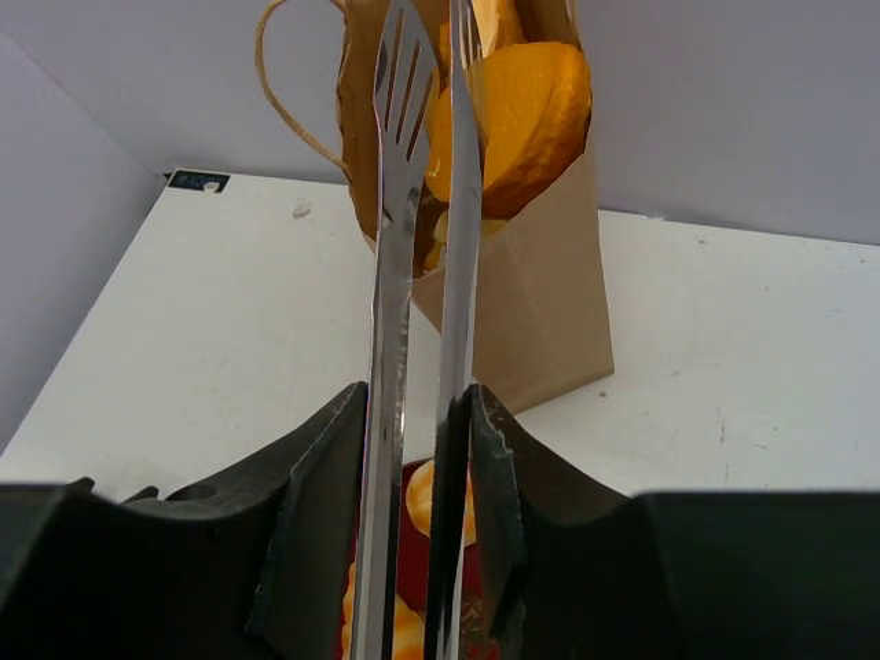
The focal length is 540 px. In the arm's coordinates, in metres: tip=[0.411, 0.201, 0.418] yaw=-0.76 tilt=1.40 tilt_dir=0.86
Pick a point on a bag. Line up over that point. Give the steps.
Bag: pixel (542, 336)
Going straight down, the gripper lands at: (543, 563)
Error right in the picture ≈ 0.025 m
Error up in the picture ≈ 0.144 m
Picture right, in the arm's axes = (cos(yaw), sin(yaw)) = (cos(-0.76), sin(-0.76)) = (0.725, -0.689)
Picture up, in the arm's axes = (-sin(yaw), cos(yaw)) = (0.689, 0.725)
Move = error right * picture right + error up * picture up = 0.025 * (0.725, -0.689) + 0.144 * (0.689, 0.725) = (0.117, 0.087) m
Target = tip + move = (0.411, 0.201) + (0.117, 0.087) = (0.528, 0.288) m
Length of the move = sqrt(0.117^2 + 0.087^2) = 0.146 m
Already lined up (within 0.02 m)? 0.146 >= 0.02, so no
